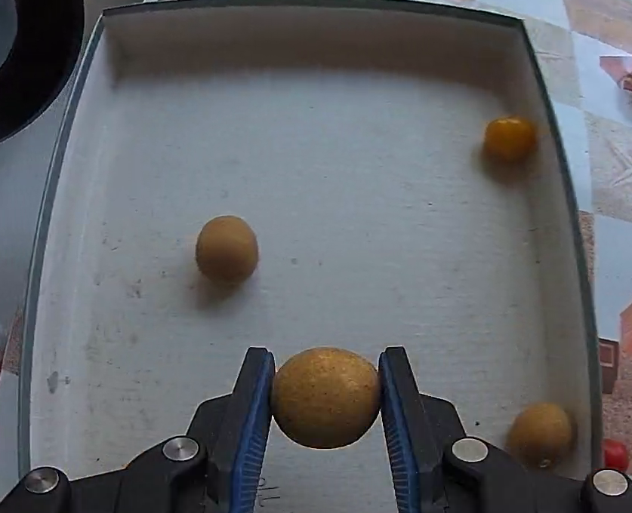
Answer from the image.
camera to the spot at pixel (x=372, y=253) distance pls
Use m. Number only. 0.187
camera to the spot at pixel (x=47, y=151) distance pls
Use m. Number only. 0.808
camera to the spot at pixel (x=385, y=59) distance pls
Use m. Number only. 0.216
